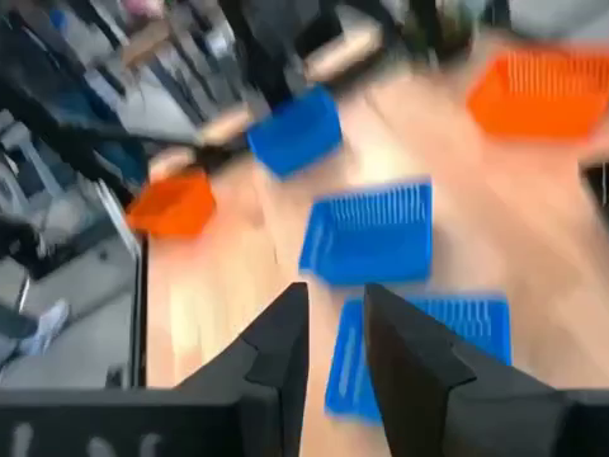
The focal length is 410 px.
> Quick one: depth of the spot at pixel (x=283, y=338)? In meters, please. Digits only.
0.07
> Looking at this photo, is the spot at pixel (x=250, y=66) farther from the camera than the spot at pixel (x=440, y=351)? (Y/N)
Y
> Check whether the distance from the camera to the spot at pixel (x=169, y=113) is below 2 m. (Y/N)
N
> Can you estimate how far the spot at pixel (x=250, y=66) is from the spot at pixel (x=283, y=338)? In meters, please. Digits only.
0.70
